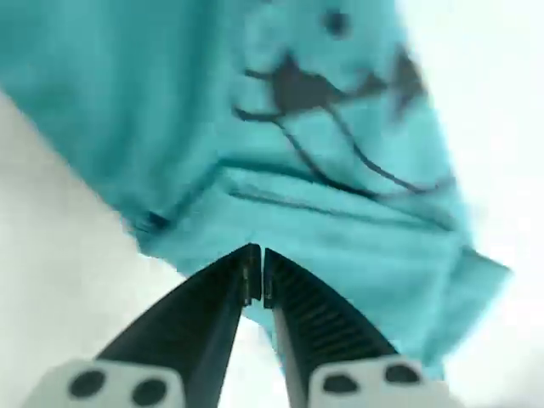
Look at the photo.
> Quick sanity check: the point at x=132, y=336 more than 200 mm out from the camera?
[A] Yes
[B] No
B
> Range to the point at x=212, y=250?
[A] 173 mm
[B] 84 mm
A
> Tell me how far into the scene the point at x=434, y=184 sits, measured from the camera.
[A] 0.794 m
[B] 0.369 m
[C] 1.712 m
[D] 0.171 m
D
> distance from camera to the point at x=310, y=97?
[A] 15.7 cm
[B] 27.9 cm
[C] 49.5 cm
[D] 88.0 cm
A
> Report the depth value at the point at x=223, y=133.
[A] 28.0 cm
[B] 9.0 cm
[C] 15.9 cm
C
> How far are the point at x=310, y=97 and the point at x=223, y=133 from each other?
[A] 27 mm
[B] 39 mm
B
